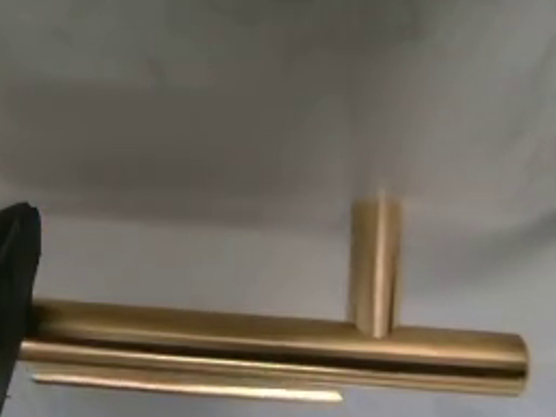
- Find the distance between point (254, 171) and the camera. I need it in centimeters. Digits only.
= 13.8
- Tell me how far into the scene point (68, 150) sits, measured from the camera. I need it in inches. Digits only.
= 5.3
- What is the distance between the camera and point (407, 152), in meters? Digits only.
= 0.126
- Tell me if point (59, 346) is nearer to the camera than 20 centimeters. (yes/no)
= yes
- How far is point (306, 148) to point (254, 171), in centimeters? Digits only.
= 1.4
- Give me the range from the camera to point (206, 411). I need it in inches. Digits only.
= 19.4
